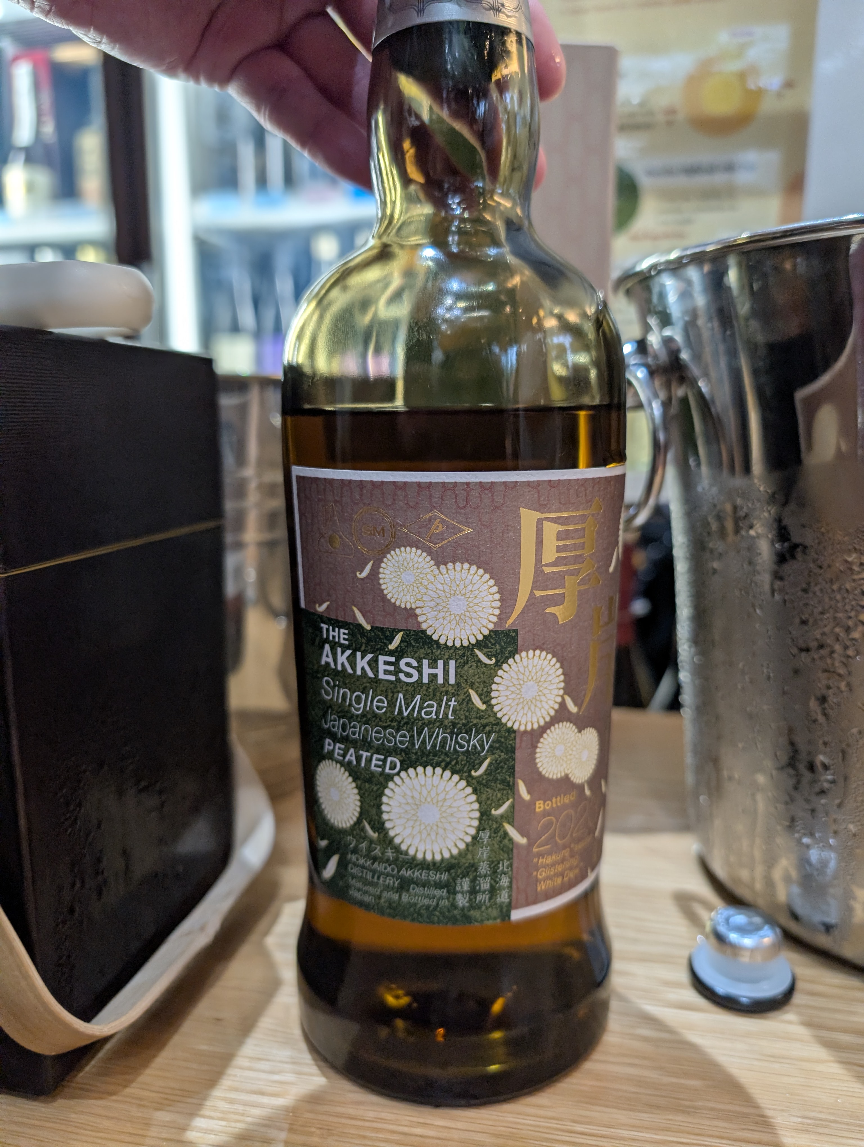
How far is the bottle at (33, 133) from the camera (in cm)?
143.8
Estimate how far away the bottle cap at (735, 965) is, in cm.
21.5
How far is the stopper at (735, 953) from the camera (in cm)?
21.5
